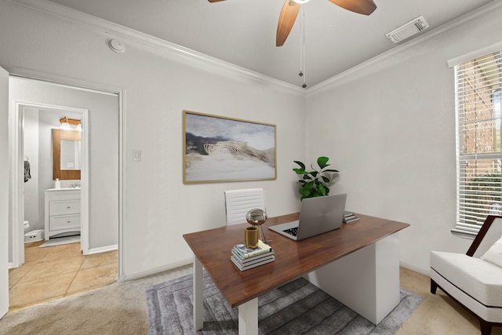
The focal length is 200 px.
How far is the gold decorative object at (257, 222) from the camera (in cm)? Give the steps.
Opposite edges: (248, 211), (271, 241)
Real size ≈ 21.3 cm
Size in pixels = √((271 - 248)² + (241 - 211)²) = 38 px
Depth = focal length · real size / size in pixels = 200 · 21.3 / 38 = 112.1 cm
